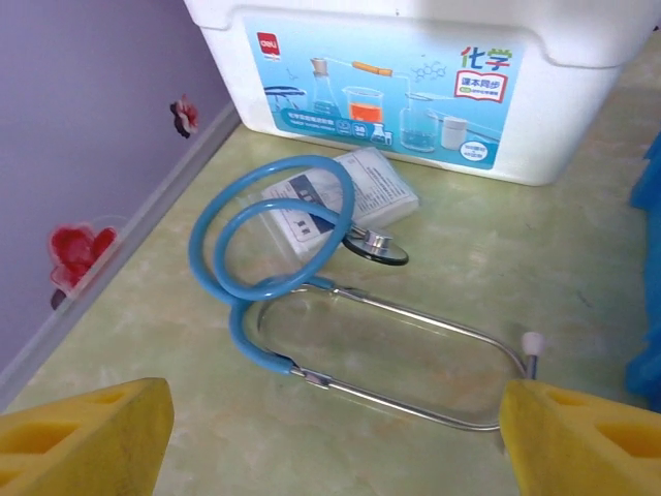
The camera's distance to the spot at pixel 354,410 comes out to 22.3 cm.
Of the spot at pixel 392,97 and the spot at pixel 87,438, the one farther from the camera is the spot at pixel 392,97.
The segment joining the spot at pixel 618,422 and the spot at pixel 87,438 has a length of 9.0 cm.
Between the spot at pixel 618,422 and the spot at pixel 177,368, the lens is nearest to the spot at pixel 618,422.
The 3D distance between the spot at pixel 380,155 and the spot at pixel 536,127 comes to 11.0 cm.
